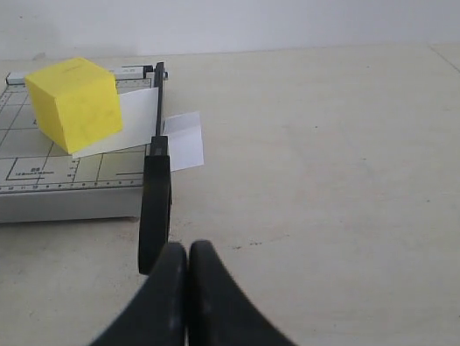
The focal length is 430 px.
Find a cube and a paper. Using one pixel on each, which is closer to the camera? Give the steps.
Cube: at (73, 92), depth ≈ 37.4 cm
Paper: at (137, 104), depth ≈ 47.1 cm
Depths: 37.4 < 47.1
Closer: cube
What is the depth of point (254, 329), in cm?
7.5
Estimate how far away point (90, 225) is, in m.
0.38
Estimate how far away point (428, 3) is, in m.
0.63
